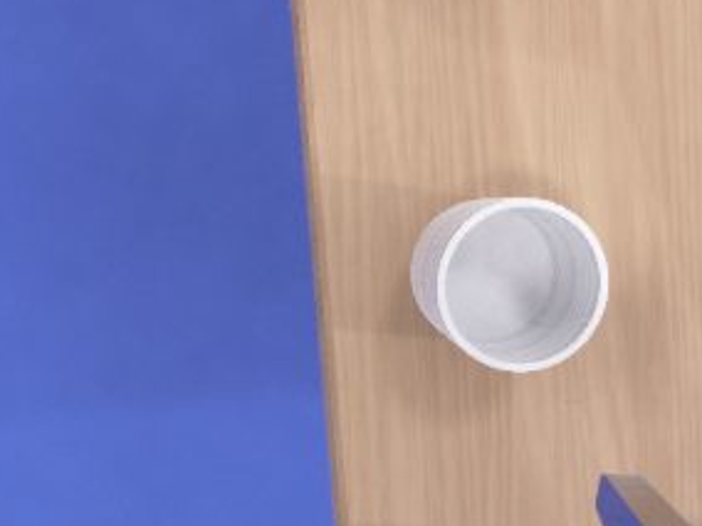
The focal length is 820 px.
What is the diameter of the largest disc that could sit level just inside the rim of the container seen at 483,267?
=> Approx. 4.0 centimeters.
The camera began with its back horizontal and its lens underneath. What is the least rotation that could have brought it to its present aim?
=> Approx. 9°.
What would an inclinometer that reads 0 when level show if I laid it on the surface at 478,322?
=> Approx. 1°.
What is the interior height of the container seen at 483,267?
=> Approx. 3.1 centimeters.
